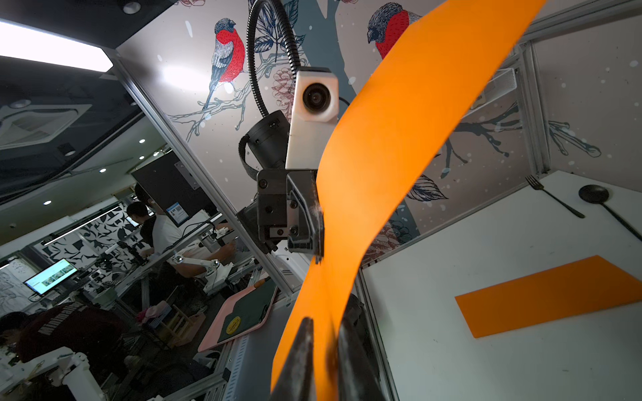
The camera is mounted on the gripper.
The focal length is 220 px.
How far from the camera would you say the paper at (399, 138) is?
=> about 0.068 metres
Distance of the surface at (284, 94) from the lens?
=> about 0.697 metres
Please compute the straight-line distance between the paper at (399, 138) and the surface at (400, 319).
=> about 0.648 metres
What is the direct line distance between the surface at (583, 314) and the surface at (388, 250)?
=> about 0.530 metres
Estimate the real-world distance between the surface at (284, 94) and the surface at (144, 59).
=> about 0.401 metres
